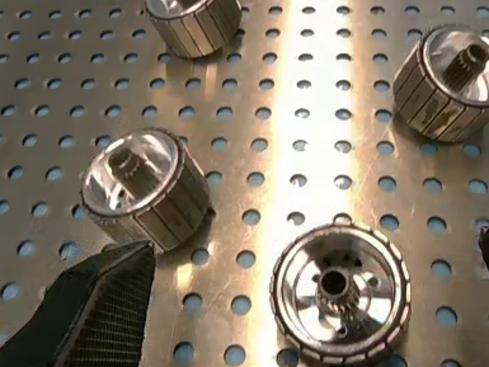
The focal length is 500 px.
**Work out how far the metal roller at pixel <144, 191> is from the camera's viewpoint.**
It's about 14 centimeters away.

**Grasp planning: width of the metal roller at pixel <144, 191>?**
3 centimeters wide.

